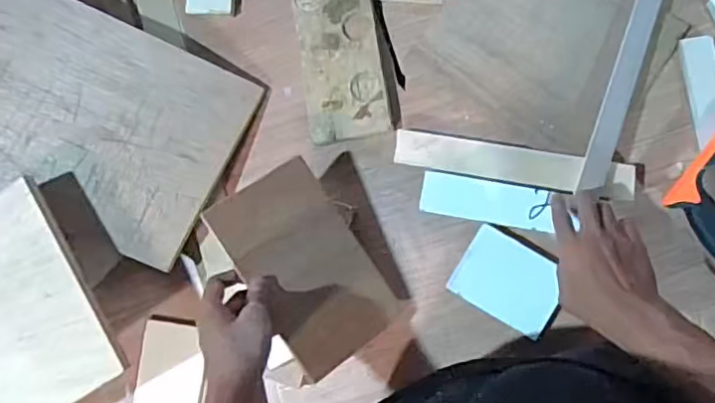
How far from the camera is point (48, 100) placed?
26.77 inches

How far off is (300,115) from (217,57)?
0.409 feet

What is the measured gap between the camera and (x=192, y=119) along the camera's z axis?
0.683 metres

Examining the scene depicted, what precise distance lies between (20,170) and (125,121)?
4.46 inches

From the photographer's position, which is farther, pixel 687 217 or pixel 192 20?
pixel 192 20

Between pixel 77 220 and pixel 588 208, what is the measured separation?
548 millimetres

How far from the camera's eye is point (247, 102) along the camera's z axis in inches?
27.29

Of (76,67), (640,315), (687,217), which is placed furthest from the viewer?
(76,67)

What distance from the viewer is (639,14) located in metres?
0.584

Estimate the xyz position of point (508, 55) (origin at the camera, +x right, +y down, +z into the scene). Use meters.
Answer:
(0.172, -0.166, 0.630)

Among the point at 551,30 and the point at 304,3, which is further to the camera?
the point at 304,3

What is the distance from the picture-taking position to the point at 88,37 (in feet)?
2.238

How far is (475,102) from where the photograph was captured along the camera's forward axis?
2.085 ft

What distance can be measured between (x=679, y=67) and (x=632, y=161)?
11.6cm

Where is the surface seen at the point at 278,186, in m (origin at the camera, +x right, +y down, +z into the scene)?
(-0.077, -0.016, 0.607)

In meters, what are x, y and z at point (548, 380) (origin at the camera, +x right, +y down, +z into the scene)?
(0.155, 0.144, 0.457)

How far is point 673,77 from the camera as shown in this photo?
58.9 cm

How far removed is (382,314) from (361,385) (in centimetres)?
8.9

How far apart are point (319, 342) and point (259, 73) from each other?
1.062 ft

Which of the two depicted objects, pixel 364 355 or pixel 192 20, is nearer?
pixel 364 355

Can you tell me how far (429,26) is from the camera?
65.7 cm

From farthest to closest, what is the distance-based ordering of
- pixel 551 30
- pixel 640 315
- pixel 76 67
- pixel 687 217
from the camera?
pixel 76 67, pixel 551 30, pixel 687 217, pixel 640 315

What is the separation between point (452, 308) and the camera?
0.633 meters
